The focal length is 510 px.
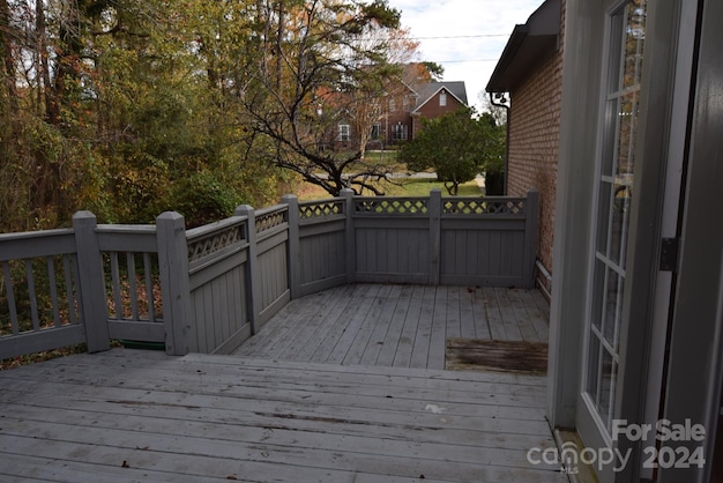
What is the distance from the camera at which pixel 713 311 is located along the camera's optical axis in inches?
49.6

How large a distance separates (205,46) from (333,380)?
8868 mm

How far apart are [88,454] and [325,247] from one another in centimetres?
416

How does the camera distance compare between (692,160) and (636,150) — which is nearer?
(692,160)

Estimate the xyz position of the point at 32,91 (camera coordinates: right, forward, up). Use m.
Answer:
(-4.26, 6.61, 1.94)

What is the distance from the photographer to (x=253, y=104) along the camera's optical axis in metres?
9.72

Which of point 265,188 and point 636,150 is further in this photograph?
point 265,188

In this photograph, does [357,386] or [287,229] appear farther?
[287,229]

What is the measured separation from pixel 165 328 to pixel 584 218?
8.84 ft

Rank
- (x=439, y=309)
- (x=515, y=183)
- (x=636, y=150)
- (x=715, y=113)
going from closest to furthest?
(x=715, y=113) → (x=636, y=150) → (x=439, y=309) → (x=515, y=183)

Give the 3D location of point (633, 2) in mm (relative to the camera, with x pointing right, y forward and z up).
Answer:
(962, 1801, 844)

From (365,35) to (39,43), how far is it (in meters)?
6.83

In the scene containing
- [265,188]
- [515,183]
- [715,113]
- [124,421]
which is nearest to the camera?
[715,113]

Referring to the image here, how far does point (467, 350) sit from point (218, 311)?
2043 millimetres

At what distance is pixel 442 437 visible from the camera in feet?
7.94

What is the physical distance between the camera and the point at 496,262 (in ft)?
20.8

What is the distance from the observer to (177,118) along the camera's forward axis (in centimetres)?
917

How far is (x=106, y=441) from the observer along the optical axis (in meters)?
2.41

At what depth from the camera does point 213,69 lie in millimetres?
10605

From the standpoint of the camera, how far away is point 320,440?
240 centimetres

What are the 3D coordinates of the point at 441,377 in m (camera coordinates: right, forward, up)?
(0.49, 3.13, -0.83)

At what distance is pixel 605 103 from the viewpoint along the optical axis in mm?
2058

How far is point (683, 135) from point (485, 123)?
9133mm
